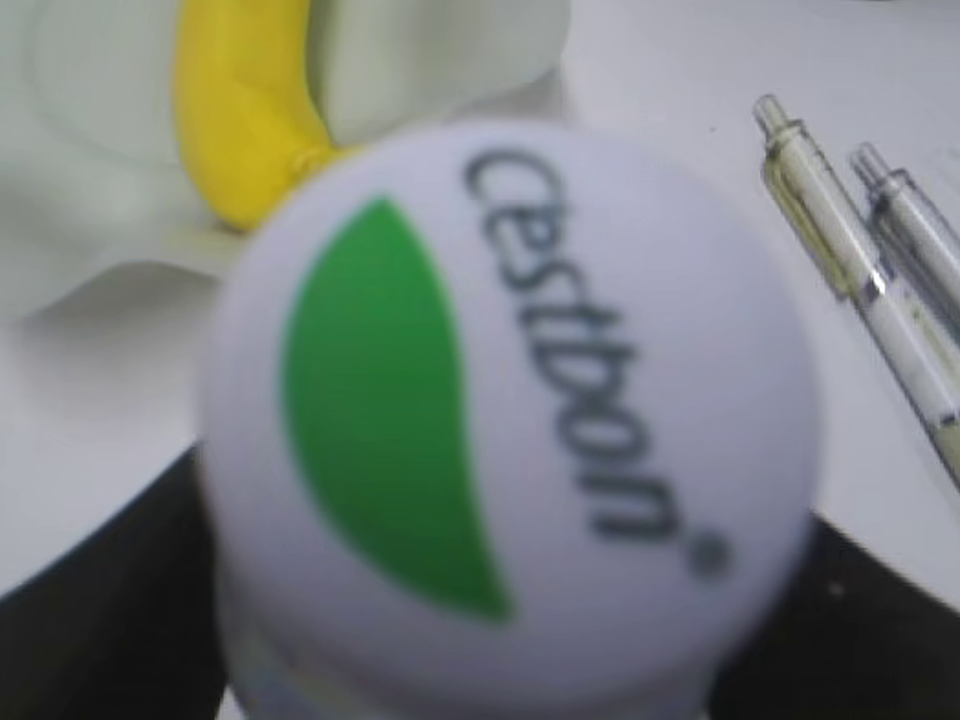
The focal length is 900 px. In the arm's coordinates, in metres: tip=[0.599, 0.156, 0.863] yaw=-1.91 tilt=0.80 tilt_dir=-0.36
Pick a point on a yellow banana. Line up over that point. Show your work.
Yellow banana: at (253, 136)
Spot straight below the gripper: (448, 581)
Gap right in the picture: about -0.045 m
Gap up in the picture: about 0.089 m
Picture right, in the arm's axes = (cos(yaw), sin(yaw)) = (cos(-1.91), sin(-1.91)) = (-0.333, -0.943)
Picture up, in the arm's axes = (-sin(yaw), cos(yaw)) = (0.943, -0.333)
Move = gap right * picture right + gap up * picture up = -0.045 * (-0.333, -0.943) + 0.089 * (0.943, -0.333) = (0.099, 0.013) m
New position = tip + move = (0.599, 0.156) + (0.099, 0.013) = (0.698, 0.169) m
Length of the move = sqrt(0.099^2 + 0.013^2) = 0.100 m
Already lined up (within 0.02 m)? 0.100 >= 0.02, so no
